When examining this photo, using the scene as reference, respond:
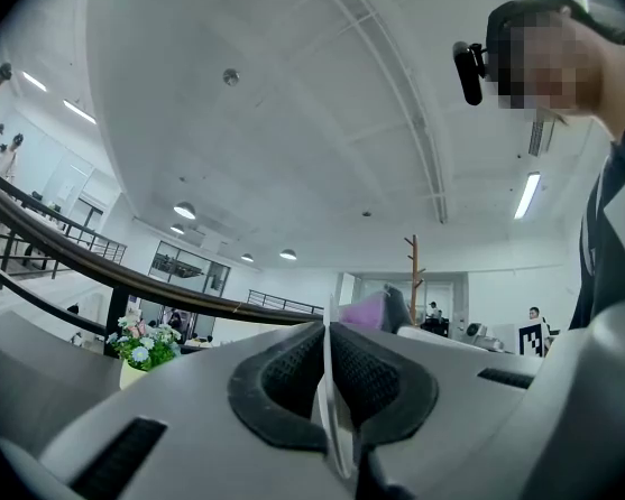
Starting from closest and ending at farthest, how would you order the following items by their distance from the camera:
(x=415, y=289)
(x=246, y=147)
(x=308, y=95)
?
1. (x=415, y=289)
2. (x=308, y=95)
3. (x=246, y=147)

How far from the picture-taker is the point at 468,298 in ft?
9.002

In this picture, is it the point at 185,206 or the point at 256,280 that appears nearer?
the point at 185,206

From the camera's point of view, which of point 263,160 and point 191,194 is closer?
point 263,160

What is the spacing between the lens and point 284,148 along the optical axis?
292.7 centimetres

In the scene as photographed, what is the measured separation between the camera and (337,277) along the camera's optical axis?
5.239 metres

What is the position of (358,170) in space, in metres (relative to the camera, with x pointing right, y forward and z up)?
(0.896, 3.060, 1.563)

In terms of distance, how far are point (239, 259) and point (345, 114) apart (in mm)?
6320

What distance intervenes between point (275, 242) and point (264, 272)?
142.2 centimetres

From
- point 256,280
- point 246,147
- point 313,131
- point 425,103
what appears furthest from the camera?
point 256,280

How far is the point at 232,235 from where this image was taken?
22.016ft

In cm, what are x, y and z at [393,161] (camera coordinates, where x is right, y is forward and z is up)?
(145.0, 263.8, 159.4)

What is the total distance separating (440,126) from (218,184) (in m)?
5.067

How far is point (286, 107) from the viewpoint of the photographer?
2118 mm

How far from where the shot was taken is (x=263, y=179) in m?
3.944

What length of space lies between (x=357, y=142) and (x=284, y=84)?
146.9 centimetres

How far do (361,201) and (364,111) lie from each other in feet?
7.200

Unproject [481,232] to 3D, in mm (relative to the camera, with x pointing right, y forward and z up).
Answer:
(3930, 2871, 352)

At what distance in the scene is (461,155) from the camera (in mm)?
1908

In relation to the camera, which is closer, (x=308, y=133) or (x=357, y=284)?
(x=308, y=133)

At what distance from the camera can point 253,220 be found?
5803 millimetres

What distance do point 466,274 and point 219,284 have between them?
27.289 feet

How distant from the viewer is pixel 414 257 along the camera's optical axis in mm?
1164
